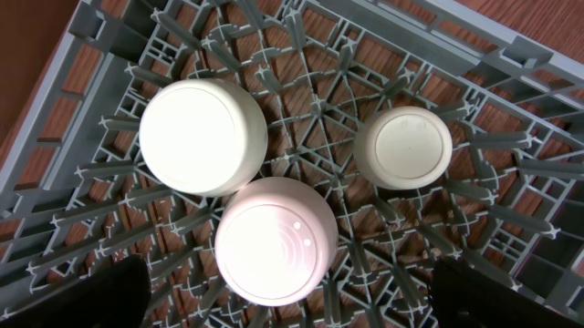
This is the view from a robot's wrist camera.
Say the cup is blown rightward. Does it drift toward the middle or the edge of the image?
The edge.
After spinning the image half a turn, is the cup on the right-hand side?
No.
